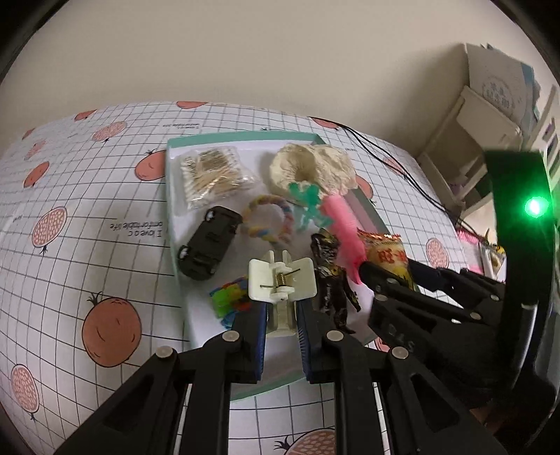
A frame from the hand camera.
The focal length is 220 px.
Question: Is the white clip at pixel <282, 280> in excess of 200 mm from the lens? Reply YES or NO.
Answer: NO

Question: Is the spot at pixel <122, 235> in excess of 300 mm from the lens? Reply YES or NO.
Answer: NO

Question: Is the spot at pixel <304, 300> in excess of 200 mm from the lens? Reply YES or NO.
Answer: NO

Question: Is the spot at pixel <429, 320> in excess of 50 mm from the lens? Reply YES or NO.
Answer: YES

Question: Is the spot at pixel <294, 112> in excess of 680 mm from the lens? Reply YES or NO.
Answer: NO

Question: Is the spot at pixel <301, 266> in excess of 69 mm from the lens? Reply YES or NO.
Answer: YES

